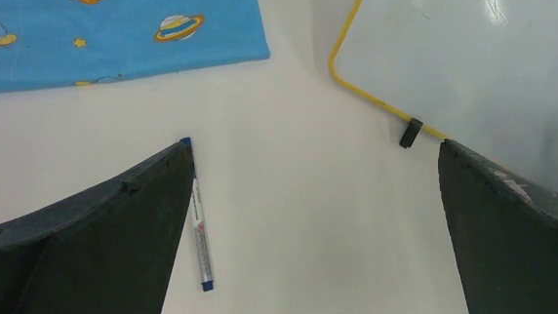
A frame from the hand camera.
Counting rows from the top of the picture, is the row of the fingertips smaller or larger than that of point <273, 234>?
Smaller.
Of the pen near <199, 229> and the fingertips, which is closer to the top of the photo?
The fingertips.
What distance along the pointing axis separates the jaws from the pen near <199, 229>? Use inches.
2.8 inches.
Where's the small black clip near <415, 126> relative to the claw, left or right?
Right.
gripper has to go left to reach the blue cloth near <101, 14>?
Yes.
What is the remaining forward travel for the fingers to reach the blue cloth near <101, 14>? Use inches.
10.8 inches.
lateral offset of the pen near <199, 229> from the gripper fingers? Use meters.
Left 0.107 meters.
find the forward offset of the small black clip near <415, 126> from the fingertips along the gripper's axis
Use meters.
0.189 meters.
